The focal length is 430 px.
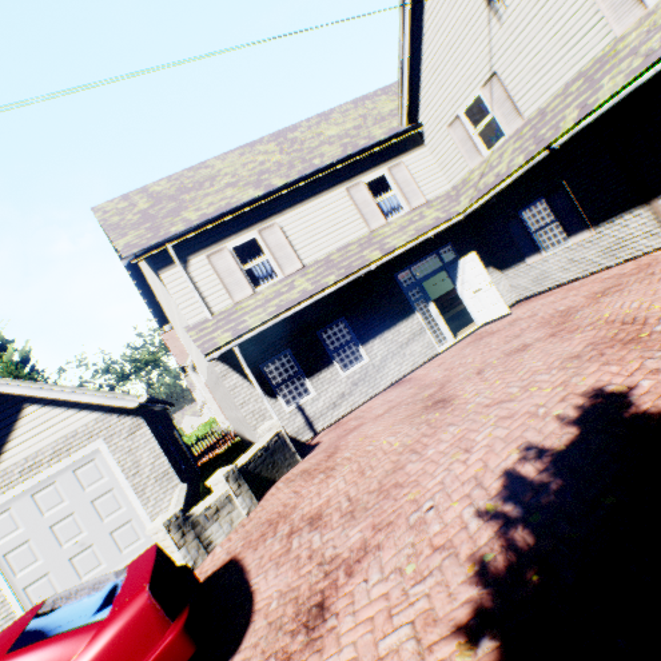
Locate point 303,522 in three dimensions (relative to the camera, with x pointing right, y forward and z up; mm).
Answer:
(-378, 5769, -2654)

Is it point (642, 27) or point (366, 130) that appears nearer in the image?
point (642, 27)

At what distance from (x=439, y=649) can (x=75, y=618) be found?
320cm

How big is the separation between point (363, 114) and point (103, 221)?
438 inches

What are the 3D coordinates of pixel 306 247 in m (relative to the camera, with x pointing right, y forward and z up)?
(-0.78, 13.34, 2.55)

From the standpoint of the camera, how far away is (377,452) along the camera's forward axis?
6897mm

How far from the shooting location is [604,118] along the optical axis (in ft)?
34.1

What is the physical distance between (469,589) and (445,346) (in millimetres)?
11494

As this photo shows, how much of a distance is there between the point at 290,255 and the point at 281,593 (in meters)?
10.0

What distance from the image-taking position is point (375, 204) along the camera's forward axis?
14185 millimetres

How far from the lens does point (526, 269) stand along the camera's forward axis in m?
14.3

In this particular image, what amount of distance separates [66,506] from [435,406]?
9399 mm

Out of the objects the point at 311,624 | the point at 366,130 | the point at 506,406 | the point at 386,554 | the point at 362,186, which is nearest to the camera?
the point at 311,624

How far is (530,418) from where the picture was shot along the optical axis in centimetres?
505

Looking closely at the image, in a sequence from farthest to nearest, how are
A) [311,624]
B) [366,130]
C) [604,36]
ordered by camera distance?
[366,130] → [604,36] → [311,624]

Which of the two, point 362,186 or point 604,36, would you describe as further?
point 362,186

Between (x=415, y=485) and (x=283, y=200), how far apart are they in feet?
34.6

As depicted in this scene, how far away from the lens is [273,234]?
13.0 m

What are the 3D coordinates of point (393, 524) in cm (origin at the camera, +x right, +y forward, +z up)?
(65, 443, -203)

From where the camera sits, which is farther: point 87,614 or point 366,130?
point 366,130

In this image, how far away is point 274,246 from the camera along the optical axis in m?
12.9

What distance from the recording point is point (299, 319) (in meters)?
12.8

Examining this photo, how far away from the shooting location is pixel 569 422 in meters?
4.48
